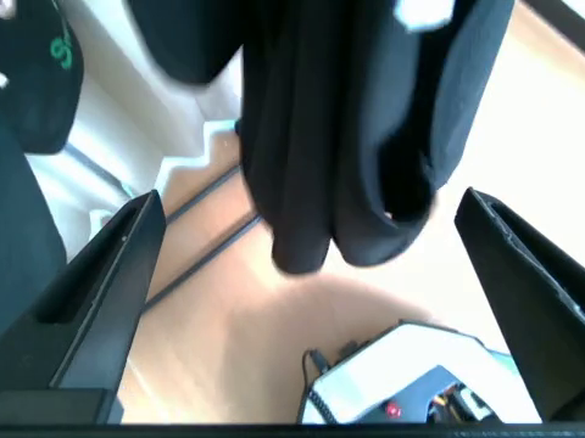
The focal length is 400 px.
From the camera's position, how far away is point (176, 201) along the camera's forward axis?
1.215 metres

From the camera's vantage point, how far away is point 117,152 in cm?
98.1

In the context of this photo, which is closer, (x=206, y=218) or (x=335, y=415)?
(x=335, y=415)

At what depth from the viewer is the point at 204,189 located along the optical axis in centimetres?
120.8

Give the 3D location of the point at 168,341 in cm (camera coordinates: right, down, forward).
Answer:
(-34.7, 34.5, 111.2)

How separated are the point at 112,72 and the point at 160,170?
0.449m

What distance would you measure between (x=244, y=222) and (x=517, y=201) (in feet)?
2.578

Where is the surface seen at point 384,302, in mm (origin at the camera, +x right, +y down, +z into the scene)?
(255, 229, 1096)

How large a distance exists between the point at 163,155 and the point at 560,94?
121.6 cm

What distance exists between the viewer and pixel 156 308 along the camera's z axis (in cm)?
113.6

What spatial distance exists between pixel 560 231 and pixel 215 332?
3.276ft

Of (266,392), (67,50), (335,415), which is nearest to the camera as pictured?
(67,50)

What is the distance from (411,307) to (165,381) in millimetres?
707

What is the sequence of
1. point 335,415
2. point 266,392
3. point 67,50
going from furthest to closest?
point 266,392, point 335,415, point 67,50

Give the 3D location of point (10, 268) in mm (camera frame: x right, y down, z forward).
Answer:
(-310, 54, 428)

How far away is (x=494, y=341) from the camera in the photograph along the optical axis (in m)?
1.039

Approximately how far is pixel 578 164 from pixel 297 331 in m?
0.935

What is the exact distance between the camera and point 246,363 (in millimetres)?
1082

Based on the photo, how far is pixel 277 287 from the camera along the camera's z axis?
3.709 ft

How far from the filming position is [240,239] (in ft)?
3.846

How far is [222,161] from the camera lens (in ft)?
4.078

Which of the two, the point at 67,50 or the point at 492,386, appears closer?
the point at 67,50
